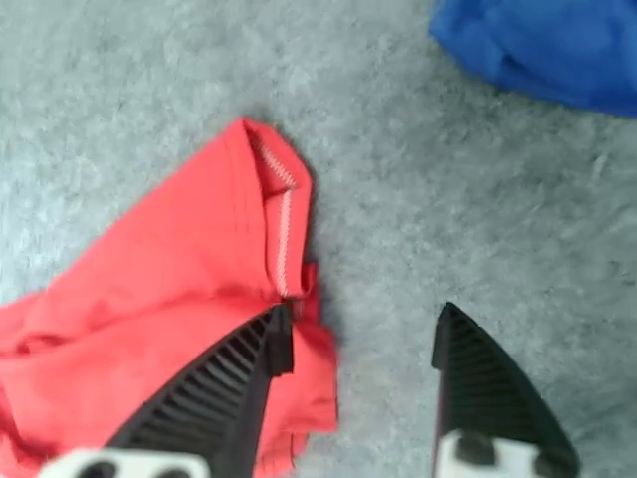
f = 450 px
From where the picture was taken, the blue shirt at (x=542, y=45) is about 21 cm away.
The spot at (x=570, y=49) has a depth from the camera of 21 cm.
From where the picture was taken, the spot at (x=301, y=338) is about 22 cm away.
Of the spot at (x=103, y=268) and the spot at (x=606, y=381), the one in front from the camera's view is the spot at (x=606, y=381).
